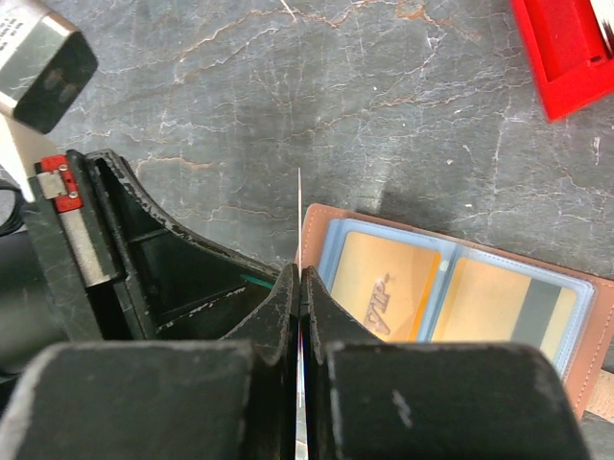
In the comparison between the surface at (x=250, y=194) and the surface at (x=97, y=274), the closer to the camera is the surface at (x=97, y=274).
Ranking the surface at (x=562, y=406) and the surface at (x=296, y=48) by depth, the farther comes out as the surface at (x=296, y=48).
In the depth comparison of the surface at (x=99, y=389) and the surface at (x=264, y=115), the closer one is the surface at (x=99, y=389).
